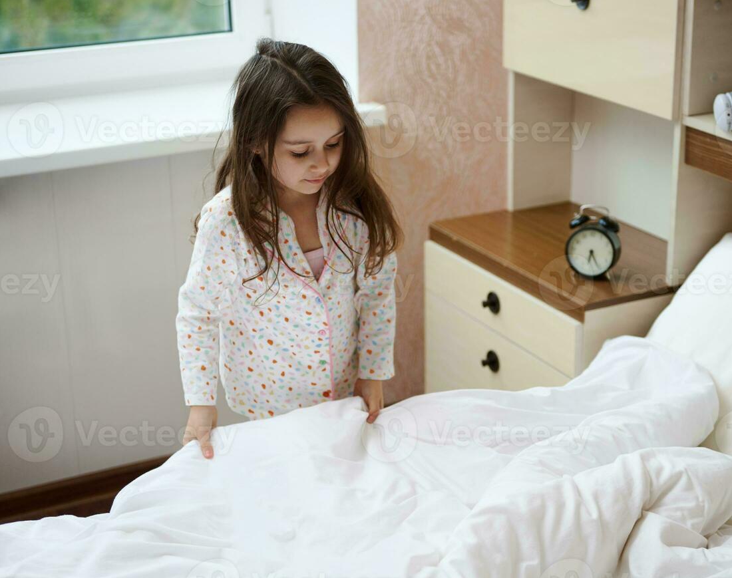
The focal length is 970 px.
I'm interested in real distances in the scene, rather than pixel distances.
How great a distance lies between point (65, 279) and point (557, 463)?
1.25 m

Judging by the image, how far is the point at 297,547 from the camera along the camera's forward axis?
1261 mm

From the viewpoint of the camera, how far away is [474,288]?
2090 mm

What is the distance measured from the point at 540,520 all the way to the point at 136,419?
1347 millimetres

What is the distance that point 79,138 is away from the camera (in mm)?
2075

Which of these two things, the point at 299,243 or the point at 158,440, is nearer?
the point at 299,243

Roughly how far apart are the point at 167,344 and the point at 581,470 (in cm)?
121

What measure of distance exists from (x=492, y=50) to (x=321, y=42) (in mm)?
425

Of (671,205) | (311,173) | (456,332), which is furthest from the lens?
(456,332)

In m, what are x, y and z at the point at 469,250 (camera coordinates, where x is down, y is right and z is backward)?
(-0.08, 0.23, -2.11)

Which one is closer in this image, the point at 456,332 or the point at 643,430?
the point at 643,430

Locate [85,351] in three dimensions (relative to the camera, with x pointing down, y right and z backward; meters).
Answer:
(0.14, -0.64, -2.20)

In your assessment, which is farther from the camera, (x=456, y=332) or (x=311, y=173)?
(x=456, y=332)

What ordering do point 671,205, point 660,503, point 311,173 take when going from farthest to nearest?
1. point 671,205
2. point 311,173
3. point 660,503

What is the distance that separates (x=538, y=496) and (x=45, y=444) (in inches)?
54.5

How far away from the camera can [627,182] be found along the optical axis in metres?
2.17

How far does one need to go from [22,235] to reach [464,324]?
3.22ft

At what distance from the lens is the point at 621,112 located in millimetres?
2149

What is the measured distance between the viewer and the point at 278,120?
145 cm

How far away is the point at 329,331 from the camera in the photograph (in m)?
1.64

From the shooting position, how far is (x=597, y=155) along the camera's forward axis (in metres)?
2.27

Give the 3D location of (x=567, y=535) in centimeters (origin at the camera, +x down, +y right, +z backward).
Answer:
(30, 24, -117)

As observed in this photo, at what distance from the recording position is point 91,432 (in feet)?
7.40
